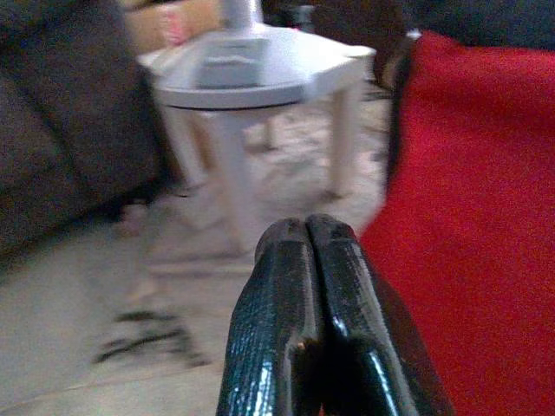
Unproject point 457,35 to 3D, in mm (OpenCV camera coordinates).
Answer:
(135, -132, 265)

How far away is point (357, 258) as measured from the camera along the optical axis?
6.9 centimetres

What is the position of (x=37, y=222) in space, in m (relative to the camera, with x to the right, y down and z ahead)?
(-0.521, 0.031, 0.745)

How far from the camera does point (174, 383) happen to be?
1.967 ft

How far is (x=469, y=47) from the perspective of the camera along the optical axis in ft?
0.845

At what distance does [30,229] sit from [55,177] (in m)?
0.126

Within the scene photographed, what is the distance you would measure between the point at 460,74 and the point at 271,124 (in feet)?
2.574

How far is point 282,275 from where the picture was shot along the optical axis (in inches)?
2.52

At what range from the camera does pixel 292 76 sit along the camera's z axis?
50.8 centimetres

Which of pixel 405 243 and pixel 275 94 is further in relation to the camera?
pixel 275 94

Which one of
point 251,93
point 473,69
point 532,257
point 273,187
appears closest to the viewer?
point 532,257

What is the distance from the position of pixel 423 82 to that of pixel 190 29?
0.700 meters

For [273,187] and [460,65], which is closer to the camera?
[460,65]

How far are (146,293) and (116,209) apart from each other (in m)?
0.243

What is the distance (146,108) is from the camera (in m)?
0.768

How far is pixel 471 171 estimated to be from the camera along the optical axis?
0.239 meters

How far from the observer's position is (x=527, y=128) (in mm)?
220
